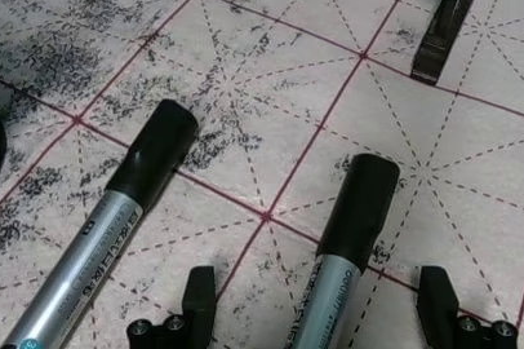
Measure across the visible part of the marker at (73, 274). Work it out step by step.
Actual span ≈ 1.7 cm
Opposite edges: (56, 263), (96, 290)
Span in pixels = √((96 - 56)² + (290 - 263)²) = 48 px
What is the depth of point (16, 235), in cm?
20.0
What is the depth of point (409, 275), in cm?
19.3
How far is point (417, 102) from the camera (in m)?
0.243
